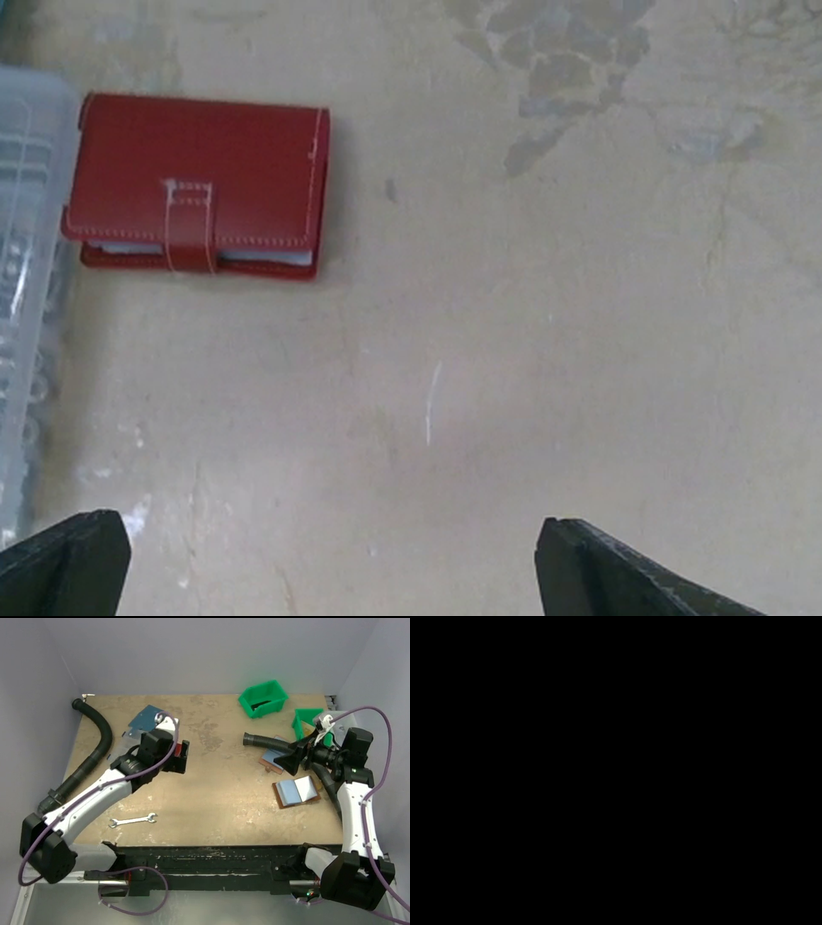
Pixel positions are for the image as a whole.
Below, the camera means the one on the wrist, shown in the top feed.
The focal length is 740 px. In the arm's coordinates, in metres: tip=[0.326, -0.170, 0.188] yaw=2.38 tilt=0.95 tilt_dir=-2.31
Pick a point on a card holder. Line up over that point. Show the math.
Card holder: at (200, 185)
Spot straight below the gripper: (357, 507)
Gap right in the picture ≈ -0.063 m
Gap up in the picture ≈ 0.129 m
Picture right, in the arm's axes = (cos(yaw), sin(yaw)) = (cos(2.38), sin(2.38)) = (-0.724, 0.690)
Picture up, in the arm's axes = (-sin(yaw), cos(yaw)) = (-0.690, -0.724)
Move = gap right · picture right + gap up · picture up = -0.063 · (-0.724, 0.690) + 0.129 · (-0.690, -0.724) = (-0.043, -0.137) m
Goal = tip + move = (0.326, -0.170) + (-0.043, -0.137) = (0.283, -0.307) m
Distance to move = √((-0.043)² + (-0.137)²) = 0.144 m
Already lined up (within 0.02 m)? 0.144 ≥ 0.02, so no
